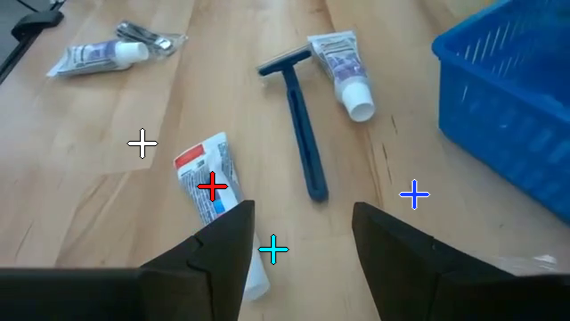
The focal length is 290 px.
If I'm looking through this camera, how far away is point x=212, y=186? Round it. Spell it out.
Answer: fifteen centimetres
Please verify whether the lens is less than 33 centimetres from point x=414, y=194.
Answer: yes
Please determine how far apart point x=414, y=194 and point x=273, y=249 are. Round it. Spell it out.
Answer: eight centimetres
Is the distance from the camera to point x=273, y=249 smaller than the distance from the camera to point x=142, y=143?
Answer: yes
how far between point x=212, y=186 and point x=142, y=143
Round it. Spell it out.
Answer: nine centimetres
